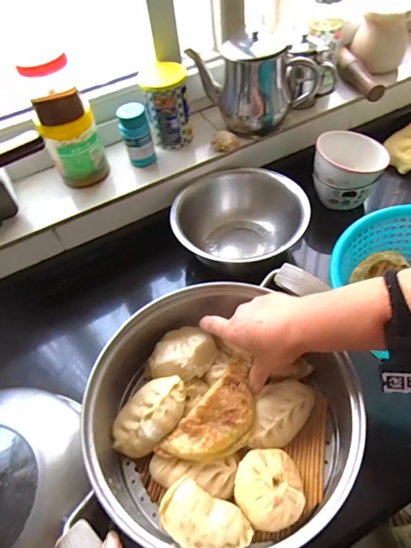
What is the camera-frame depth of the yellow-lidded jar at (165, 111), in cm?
65.6
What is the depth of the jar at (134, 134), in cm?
63.0
